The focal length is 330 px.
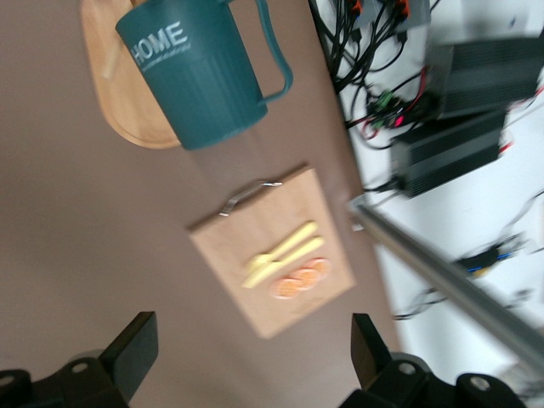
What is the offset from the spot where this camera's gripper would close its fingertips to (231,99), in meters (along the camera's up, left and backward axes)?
(0.144, 0.022, -0.085)

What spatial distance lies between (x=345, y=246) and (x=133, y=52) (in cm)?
57.2

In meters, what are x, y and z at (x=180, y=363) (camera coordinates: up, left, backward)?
(-0.328, 0.198, -0.689)

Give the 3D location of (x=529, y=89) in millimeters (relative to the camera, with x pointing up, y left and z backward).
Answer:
(230, -498, -638)

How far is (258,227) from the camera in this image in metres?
0.591

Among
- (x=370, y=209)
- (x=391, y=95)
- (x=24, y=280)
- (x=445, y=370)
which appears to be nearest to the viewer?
(x=24, y=280)

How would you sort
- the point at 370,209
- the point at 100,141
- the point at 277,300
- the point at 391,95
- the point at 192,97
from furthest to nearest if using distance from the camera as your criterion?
the point at 277,300 → the point at 370,209 → the point at 391,95 → the point at 100,141 → the point at 192,97

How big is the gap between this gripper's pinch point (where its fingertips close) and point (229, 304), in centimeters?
52.9

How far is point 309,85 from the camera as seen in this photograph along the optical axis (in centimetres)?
52.6

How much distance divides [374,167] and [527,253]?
760 millimetres

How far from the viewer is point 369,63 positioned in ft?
1.748

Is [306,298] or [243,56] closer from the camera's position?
[243,56]

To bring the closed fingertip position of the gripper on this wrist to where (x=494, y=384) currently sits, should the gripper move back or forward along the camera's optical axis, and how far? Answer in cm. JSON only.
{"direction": "back", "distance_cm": 7.1}

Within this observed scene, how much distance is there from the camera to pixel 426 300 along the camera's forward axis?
0.935 meters

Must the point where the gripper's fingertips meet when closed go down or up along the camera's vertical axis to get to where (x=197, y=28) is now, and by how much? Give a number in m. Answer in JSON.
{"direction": "up", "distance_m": 0.184}

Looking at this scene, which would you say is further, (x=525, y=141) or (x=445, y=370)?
(x=445, y=370)

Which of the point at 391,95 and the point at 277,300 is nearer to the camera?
the point at 391,95

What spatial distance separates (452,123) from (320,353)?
62.7cm

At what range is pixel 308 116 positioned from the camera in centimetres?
54.9

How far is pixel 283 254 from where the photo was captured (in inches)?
25.09

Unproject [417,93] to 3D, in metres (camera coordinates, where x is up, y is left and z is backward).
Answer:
(0.214, -0.268, -0.612)

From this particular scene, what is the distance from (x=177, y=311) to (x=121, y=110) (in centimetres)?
38.1

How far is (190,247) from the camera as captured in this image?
1.892 feet

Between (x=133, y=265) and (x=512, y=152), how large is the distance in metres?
0.892

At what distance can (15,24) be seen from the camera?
0.368 meters

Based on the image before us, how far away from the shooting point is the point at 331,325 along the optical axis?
82.3cm

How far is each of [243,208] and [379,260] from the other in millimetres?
393
